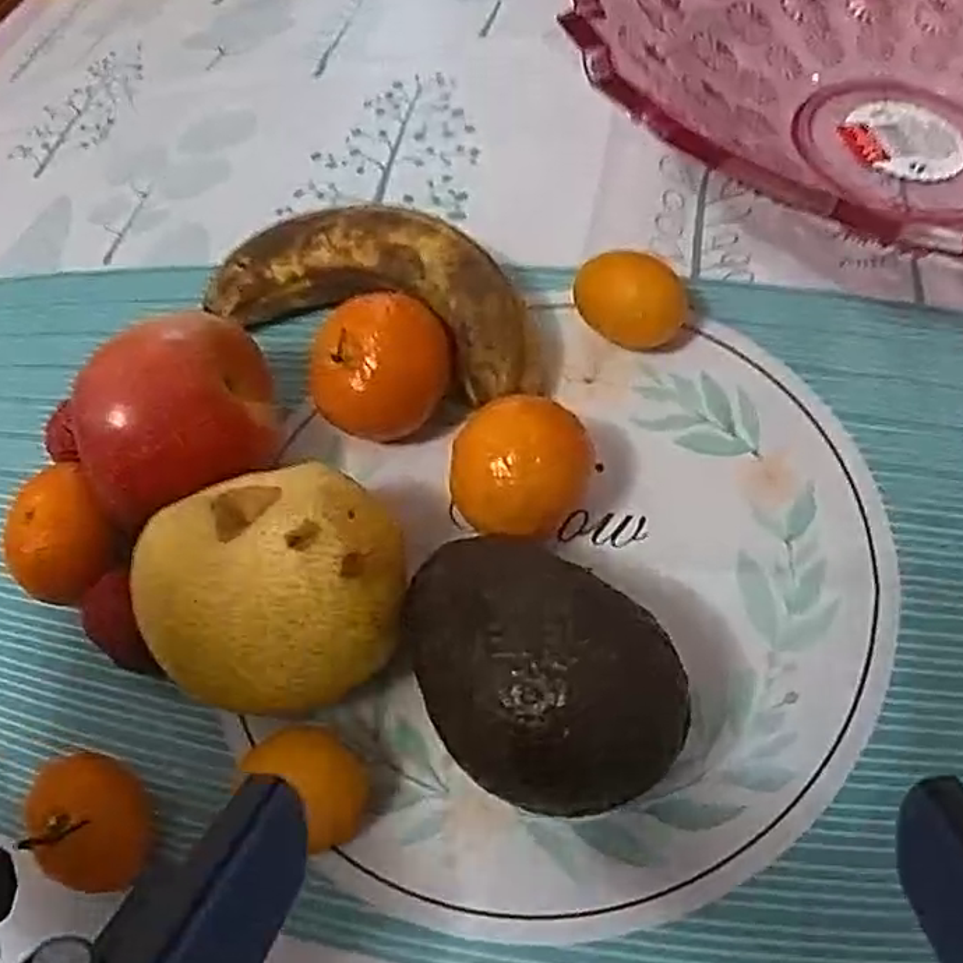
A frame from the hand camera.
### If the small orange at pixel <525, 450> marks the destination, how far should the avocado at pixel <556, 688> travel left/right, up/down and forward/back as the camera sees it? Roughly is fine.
0 inches to the left, 2 inches up, 2 inches forward

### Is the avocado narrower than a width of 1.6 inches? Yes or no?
no

